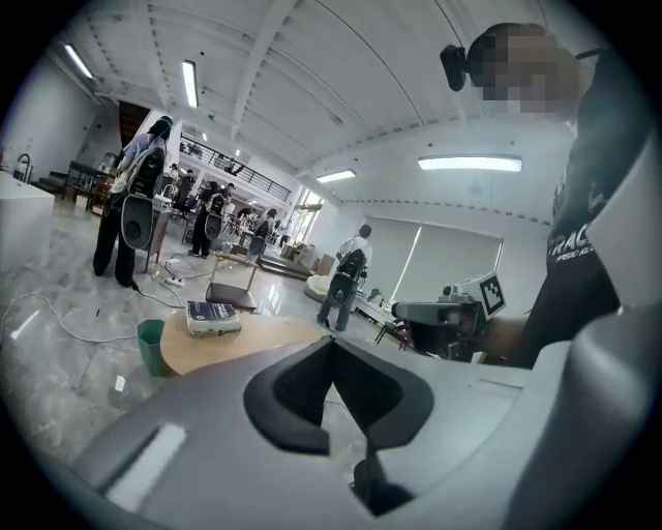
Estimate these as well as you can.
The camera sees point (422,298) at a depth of 2.99 metres.
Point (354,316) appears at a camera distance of 3.47 metres.
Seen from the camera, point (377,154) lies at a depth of 2.29 metres.
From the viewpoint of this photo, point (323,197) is 4.79 metres away.
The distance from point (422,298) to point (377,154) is 2.93 metres.
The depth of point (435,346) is 0.22 metres.
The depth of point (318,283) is 3.69 metres.
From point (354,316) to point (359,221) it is 2.75 metres.
